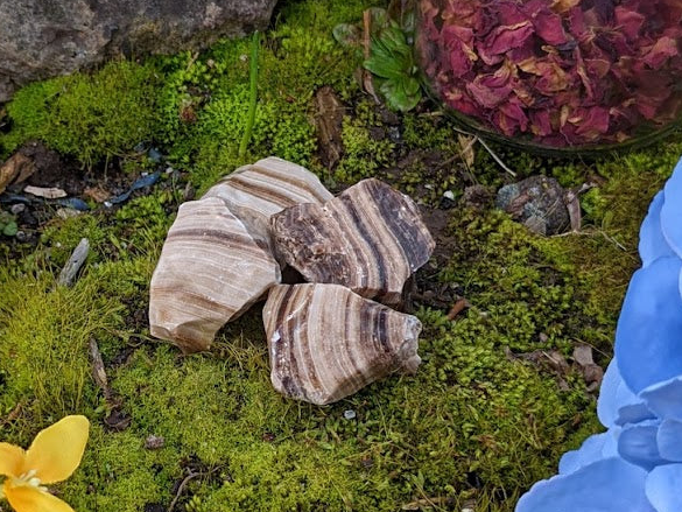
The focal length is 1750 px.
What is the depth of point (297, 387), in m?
0.40
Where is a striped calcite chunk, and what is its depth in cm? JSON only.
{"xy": [356, 240], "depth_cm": 41.9}
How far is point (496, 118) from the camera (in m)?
0.45
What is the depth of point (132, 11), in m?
0.47
